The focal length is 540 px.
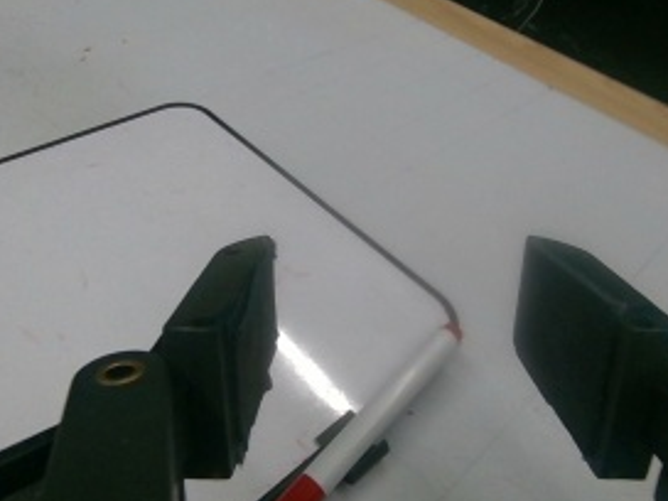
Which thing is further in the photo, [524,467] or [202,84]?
[202,84]

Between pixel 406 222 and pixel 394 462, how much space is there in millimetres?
118

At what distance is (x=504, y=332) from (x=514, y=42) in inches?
12.85

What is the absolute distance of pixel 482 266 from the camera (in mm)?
240

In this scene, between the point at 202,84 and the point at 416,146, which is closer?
the point at 416,146

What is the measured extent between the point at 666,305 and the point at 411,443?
142 mm

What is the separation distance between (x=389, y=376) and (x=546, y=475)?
0.062 meters

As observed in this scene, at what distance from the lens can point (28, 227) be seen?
0.226 m

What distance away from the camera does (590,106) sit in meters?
0.352

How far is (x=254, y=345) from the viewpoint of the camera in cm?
8.7

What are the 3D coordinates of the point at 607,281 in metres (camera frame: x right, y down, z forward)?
(0.042, 0.005, 0.080)

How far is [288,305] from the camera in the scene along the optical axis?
0.691ft

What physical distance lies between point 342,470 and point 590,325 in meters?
0.109

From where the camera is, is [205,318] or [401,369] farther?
[401,369]

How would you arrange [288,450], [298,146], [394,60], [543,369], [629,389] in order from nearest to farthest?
[629,389] < [543,369] < [288,450] < [298,146] < [394,60]

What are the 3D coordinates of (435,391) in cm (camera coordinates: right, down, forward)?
(3.7, 5.2, 19.3)

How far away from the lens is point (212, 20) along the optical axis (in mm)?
381

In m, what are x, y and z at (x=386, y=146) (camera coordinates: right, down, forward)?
(0.030, -0.058, 0.298)

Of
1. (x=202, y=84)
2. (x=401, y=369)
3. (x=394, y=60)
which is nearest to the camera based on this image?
(x=401, y=369)

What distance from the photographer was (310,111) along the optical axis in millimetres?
314

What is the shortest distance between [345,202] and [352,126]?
0.220 feet

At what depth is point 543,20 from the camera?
1794mm

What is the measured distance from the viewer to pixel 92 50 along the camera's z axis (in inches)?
13.30
